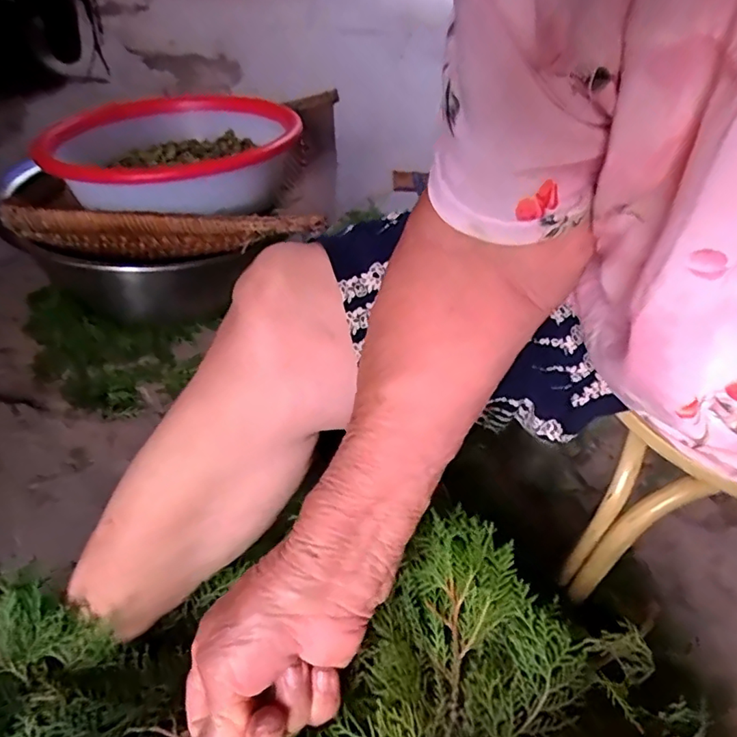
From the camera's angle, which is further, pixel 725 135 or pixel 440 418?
pixel 440 418

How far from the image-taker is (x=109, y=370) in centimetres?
73.4

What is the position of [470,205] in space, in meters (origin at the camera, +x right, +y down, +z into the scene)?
(0.046, -0.074, 0.245)

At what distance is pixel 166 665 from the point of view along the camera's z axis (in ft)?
1.160

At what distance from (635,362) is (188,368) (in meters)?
0.638

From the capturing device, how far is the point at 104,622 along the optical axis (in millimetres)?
367

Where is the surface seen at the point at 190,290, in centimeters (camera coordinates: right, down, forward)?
(-24.0, -10.5, 72.3)

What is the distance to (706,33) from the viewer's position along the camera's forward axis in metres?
0.167

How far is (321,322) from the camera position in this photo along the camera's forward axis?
0.331 meters

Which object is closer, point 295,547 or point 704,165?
point 704,165

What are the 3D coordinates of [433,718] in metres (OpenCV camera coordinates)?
(0.034, 0.183, 0.281)

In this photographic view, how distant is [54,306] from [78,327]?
0.068 meters

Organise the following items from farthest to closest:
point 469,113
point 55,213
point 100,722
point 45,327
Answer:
point 45,327 > point 55,213 > point 100,722 > point 469,113

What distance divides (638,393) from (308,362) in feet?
0.602

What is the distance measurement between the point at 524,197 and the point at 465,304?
0.197 feet

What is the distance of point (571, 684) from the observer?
11.34 inches

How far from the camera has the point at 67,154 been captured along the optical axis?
0.757m

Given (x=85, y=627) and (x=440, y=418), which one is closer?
(x=440, y=418)

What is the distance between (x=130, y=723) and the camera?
0.298 meters

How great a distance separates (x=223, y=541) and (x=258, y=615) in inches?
5.75

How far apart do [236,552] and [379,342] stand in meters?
0.219

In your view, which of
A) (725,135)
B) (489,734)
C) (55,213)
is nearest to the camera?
(725,135)

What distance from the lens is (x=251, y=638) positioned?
0.247 metres
